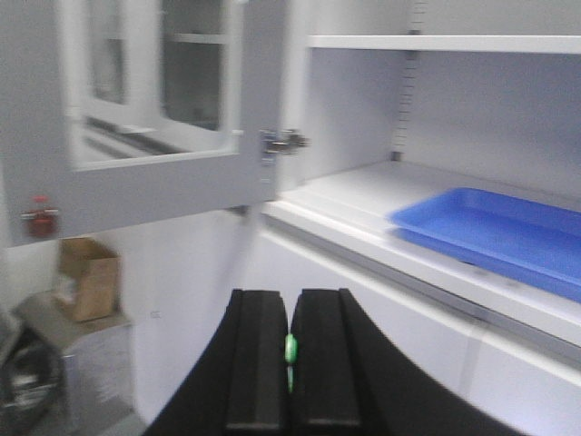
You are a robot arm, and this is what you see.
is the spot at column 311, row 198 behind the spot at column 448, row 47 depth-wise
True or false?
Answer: true
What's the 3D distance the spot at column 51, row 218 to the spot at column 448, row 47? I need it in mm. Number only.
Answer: 577
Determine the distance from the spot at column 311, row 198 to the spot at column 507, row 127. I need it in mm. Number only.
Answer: 437
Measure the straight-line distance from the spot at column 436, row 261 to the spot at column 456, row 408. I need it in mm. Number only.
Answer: 566
